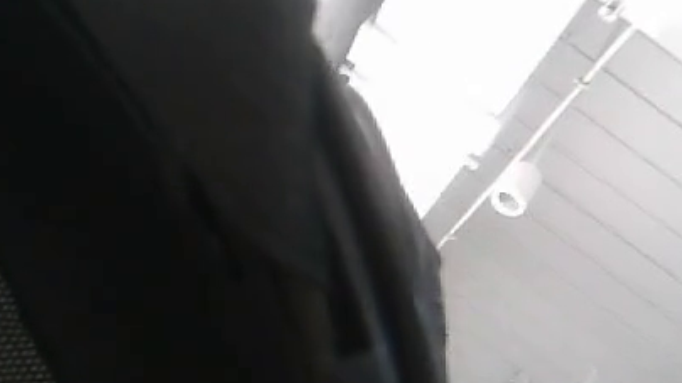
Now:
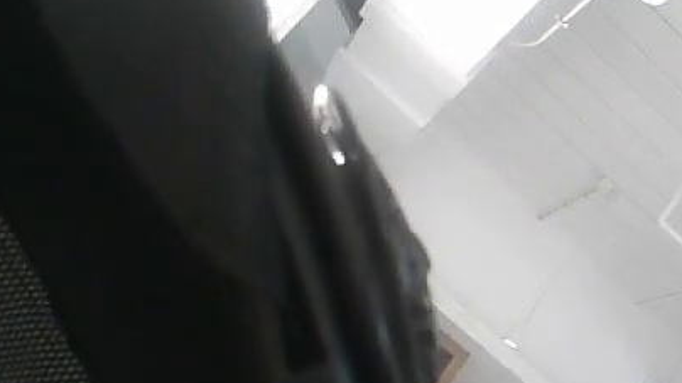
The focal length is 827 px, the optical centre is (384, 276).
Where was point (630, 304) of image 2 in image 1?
out of view
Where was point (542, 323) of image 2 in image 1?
out of view
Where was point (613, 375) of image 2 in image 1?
out of view
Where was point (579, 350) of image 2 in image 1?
out of view
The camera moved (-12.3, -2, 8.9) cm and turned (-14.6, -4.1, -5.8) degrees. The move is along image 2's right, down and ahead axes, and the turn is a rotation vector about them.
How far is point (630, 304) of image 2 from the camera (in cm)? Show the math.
In image 1: out of view, so can't triangulate
Depth by eye ≈ 556.1 cm
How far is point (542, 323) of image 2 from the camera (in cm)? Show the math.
In image 1: out of view, so can't triangulate
Depth by eye ≈ 537.7 cm
